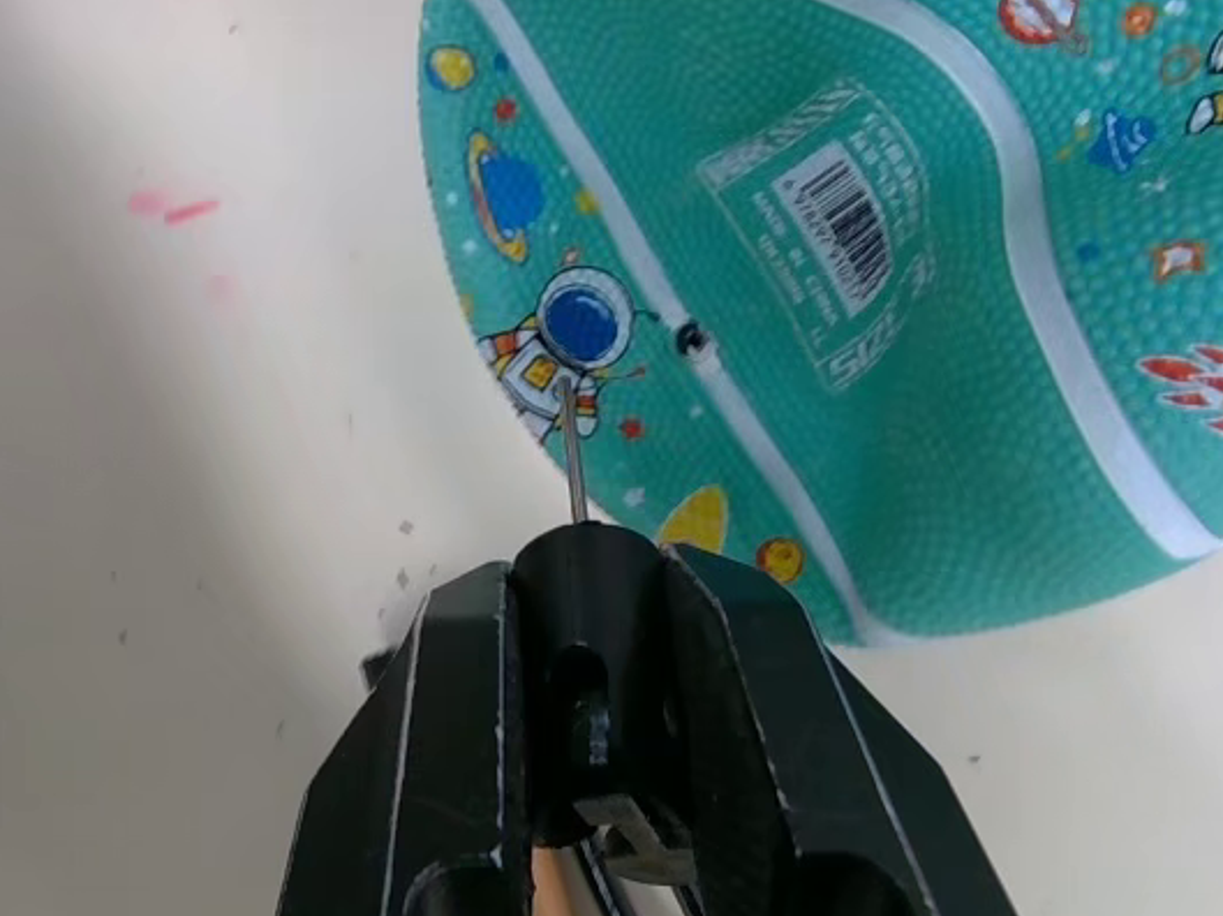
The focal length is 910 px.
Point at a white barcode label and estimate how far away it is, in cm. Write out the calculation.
Location: (824, 193)
Endpoints: (805, 160), (881, 287)
Size in the image = sqrt((881 - 805)^2 + (287 - 160)^2) = 148 px
Physical size ≈ 2.8 cm
Depth = focal length * physical size / size in the image = 910 * 2.8 / 148 = 17.2 cm
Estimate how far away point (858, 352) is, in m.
0.169
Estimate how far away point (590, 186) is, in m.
0.183
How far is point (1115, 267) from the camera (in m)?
0.133
